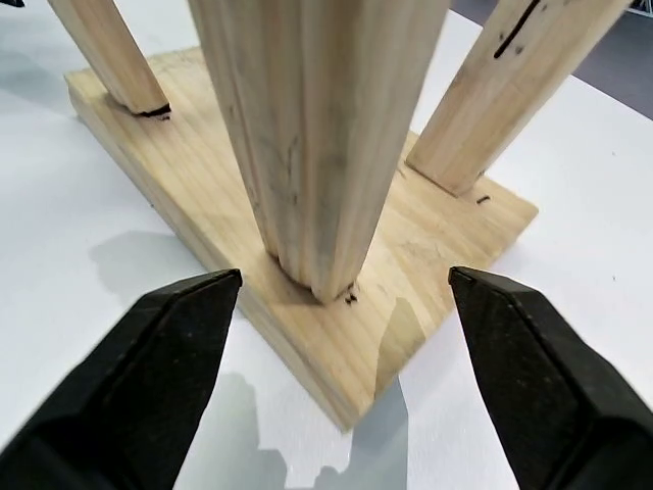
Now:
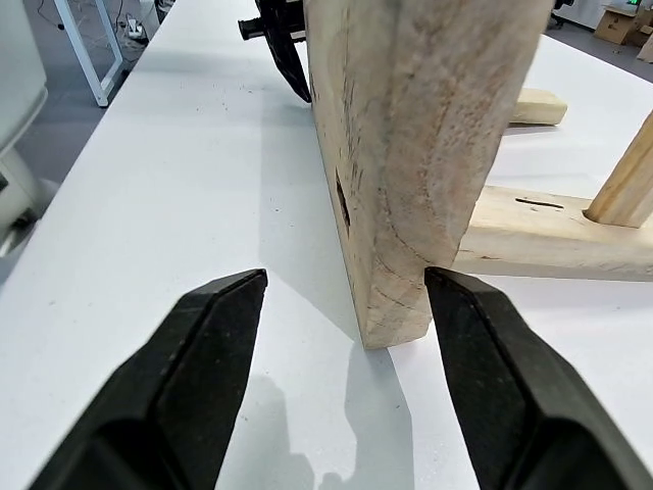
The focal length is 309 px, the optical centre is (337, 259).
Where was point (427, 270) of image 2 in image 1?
on the gripper
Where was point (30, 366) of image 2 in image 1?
out of view
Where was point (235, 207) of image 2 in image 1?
out of view
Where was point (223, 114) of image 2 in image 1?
out of view
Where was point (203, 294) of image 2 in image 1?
on the gripper
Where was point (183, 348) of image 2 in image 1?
on the gripper
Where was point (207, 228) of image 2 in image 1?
out of view
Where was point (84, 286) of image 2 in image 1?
out of view
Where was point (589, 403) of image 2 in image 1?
on the gripper
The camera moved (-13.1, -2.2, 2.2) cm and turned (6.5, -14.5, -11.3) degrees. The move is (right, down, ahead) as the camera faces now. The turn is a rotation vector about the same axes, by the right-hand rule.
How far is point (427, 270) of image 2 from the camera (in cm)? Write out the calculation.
In image 1: it moves with the camera, so can't triangulate
Estimated depth ~ 9.7 cm
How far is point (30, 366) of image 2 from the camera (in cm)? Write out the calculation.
In image 1: out of view, so can't triangulate
Estimated depth ~ 11.9 cm
